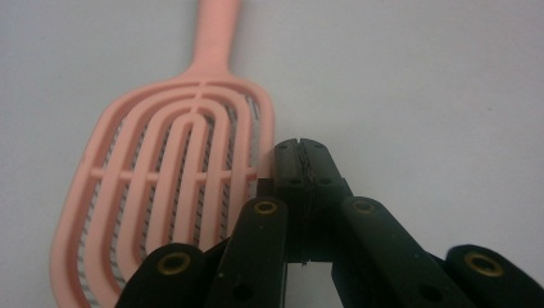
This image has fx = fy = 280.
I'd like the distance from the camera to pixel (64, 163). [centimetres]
around 14.9 centimetres
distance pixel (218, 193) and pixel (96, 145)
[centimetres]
around 6.5 centimetres
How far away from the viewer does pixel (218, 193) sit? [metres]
around 0.091 metres
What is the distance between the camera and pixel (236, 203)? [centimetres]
around 9.0 centimetres
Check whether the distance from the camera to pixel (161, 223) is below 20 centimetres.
yes
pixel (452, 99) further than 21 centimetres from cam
no
